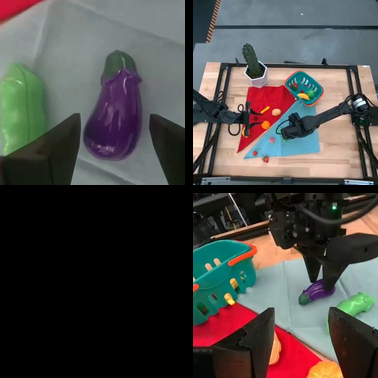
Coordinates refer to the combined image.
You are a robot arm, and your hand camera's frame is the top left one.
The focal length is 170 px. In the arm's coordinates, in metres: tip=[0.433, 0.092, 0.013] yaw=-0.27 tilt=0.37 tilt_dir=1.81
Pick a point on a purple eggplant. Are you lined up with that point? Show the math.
Purple eggplant: pixel (113, 115)
Where the gripper would land: (118, 120)
Offset right in the image ≈ -0.003 m
Offset up in the image ≈ 0.004 m
Image right, in the arm's axes = (cos(yaw), sin(yaw)) = (cos(-0.27), sin(-0.27)) = (0.964, -0.267)
Image up, in the arm's axes = (-sin(yaw), cos(yaw)) = (0.267, 0.964)
Move = offset right * image right + offset up * image up = -0.003 * (0.964, -0.267) + 0.004 * (0.267, 0.964) = (-0.002, 0.005) m
New position = tip + move = (0.433, 0.092) + (-0.002, 0.005) = (0.431, 0.097) m
Distance to move = sqrt((-0.002)^2 + 0.005^2) = 0.005 m
Lined up (within 0.02 m)? 0.005 < 0.02, so yes
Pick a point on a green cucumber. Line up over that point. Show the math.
Green cucumber: pixel (21, 104)
Where the gripper would land: (118, 120)
Offset right in the image ≈ -0.068 m
Offset up in the image ≈ 0.009 m
Image right, in the arm's axes = (cos(yaw), sin(yaw)) = (cos(-0.27), sin(-0.27)) = (0.964, -0.267)
Image up, in the arm's axes = (-sin(yaw), cos(yaw)) = (0.267, 0.964)
Move = offset right * image right + offset up * image up = -0.068 * (0.964, -0.267) + 0.009 * (0.267, 0.964) = (-0.063, 0.027) m
New position = tip + move = (0.433, 0.092) + (-0.063, 0.027) = (0.370, 0.119) m
Distance to move = sqrt((-0.063)^2 + 0.027^2) = 0.069 m
Already lined up (within 0.02 m)? 0.069 >= 0.02, so no
